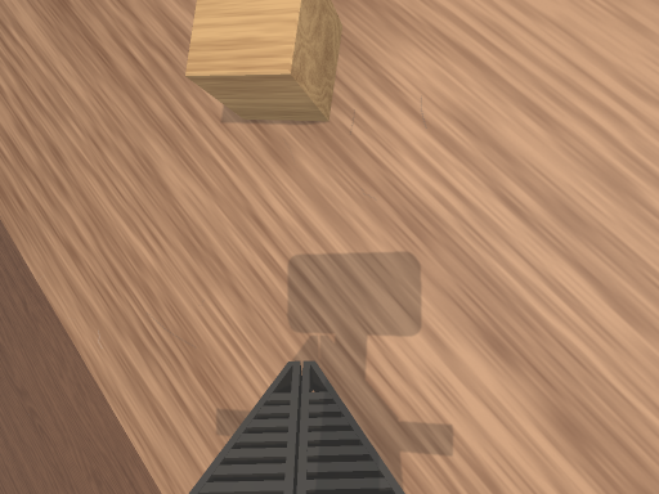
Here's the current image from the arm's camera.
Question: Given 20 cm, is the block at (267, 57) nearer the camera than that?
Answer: Yes.

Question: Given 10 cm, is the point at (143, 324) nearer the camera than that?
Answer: No.

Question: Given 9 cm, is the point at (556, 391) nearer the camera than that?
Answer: No.

